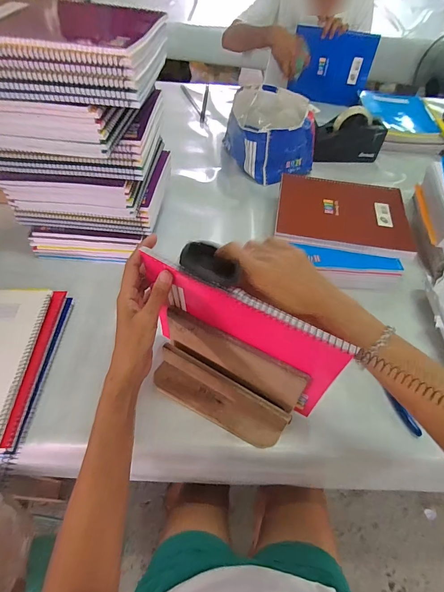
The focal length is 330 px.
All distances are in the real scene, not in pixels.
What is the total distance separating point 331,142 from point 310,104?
0.107 m

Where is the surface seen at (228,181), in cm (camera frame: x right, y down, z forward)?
(1.7, -27.3, 78.5)

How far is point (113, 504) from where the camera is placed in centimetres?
33.3

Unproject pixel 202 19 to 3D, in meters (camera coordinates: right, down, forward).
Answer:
(-0.093, -1.315, 1.565)

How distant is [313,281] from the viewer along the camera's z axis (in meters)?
0.344

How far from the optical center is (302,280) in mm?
339

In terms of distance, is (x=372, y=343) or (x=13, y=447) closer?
(x=372, y=343)

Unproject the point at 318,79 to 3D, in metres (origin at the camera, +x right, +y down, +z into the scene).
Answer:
(0.294, -0.662, 1.006)

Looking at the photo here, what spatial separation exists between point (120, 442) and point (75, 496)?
6.0cm

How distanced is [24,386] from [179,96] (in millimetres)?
909

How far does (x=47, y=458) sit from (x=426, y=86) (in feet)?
6.555

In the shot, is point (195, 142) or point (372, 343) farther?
point (195, 142)

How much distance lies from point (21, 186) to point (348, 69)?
0.965 metres

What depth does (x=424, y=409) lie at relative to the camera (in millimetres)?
294

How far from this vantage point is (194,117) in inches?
37.31

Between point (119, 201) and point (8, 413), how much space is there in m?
0.346

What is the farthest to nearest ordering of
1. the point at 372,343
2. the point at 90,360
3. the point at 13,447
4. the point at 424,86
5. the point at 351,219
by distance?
the point at 424,86
the point at 351,219
the point at 90,360
the point at 13,447
the point at 372,343

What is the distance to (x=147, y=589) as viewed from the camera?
0.473m

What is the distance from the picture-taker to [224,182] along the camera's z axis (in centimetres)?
78.5

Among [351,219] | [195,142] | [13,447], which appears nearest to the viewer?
[13,447]

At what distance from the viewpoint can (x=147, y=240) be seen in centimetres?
38.3

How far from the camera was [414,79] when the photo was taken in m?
1.605
